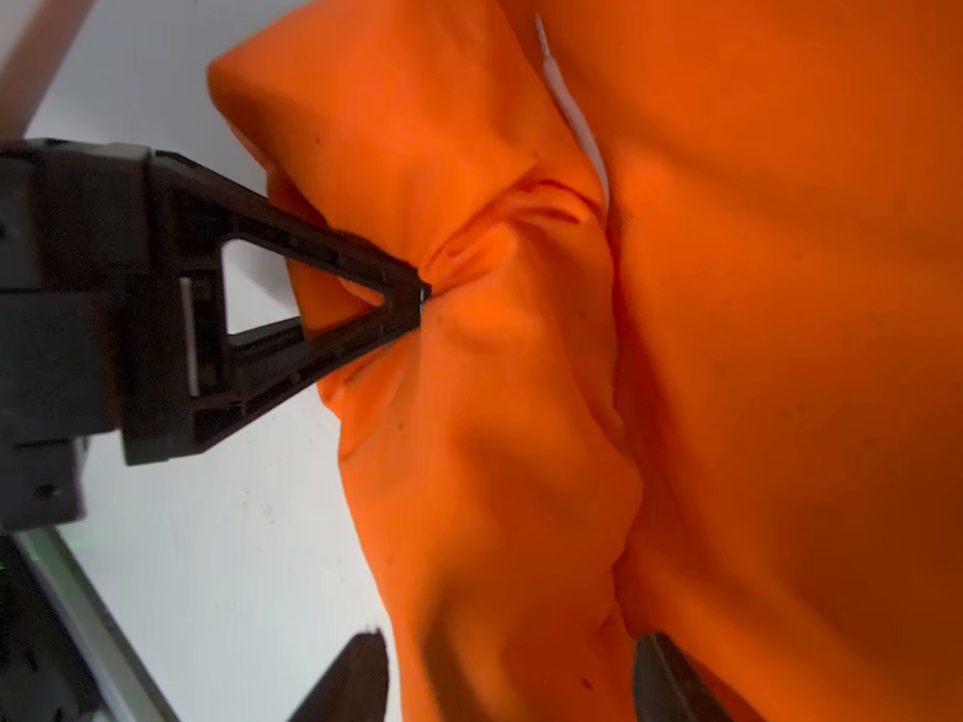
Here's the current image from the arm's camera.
What planar move lines the claw up with the fabric at pixel column 816, row 415, no forward motion (millimetres)? A rough figure will do. Tell me briefly. Answer: The move is 83 mm right and 17 mm up.
If the end effector travels 88 mm straight along where it's pointed, does it stop short of the fabric at pixel column 816, row 415? Answer: no
